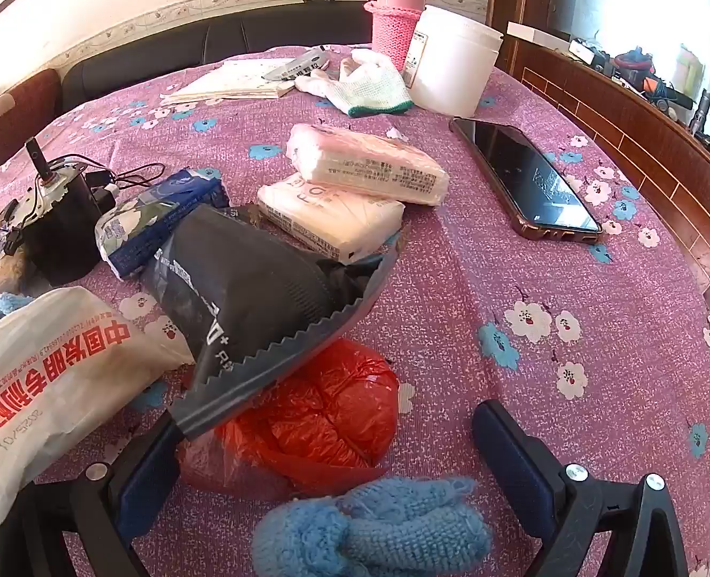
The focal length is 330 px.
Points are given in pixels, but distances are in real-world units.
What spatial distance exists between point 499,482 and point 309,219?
0.437 ft

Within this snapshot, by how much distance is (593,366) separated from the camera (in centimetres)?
12.5

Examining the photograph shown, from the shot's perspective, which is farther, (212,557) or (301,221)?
(301,221)

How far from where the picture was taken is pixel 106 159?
0.777ft

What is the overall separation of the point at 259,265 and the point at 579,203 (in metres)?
0.23

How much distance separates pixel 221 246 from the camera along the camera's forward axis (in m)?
0.10

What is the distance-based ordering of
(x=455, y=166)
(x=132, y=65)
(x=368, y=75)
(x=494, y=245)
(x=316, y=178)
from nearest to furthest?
(x=316, y=178)
(x=494, y=245)
(x=455, y=166)
(x=368, y=75)
(x=132, y=65)

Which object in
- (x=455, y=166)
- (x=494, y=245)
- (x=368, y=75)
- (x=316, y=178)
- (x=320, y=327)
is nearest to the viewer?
(x=320, y=327)

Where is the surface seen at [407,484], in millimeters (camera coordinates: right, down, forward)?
(13, 46, 67)

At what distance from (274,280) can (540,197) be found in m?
0.20

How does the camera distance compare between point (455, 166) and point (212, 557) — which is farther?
point (455, 166)

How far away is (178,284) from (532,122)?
0.34 m

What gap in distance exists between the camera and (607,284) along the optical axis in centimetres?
16.0

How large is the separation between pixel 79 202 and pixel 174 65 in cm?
141.6

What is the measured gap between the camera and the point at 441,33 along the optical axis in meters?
0.22

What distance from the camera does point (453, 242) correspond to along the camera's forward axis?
0.553ft

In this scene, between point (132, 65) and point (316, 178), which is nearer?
point (316, 178)

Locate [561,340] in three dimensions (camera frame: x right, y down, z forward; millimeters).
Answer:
(100, 23, 135)

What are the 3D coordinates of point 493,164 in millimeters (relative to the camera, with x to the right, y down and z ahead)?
(105, -94, 219)

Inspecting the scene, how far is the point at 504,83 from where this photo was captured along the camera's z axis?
0.989 feet

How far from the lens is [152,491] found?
0.06 metres

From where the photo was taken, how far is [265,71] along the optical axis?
1.311 ft

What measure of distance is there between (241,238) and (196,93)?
0.38 meters
